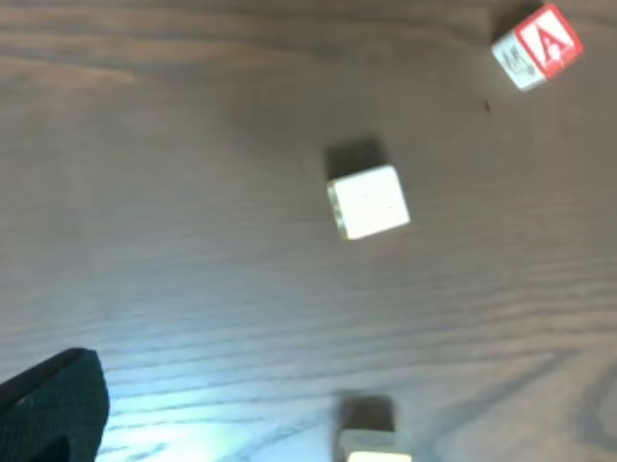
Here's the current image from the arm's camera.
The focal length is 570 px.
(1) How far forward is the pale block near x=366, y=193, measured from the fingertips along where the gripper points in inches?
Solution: 6.8
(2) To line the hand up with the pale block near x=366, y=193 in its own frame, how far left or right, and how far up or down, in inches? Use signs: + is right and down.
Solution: (0.1, 2.1)
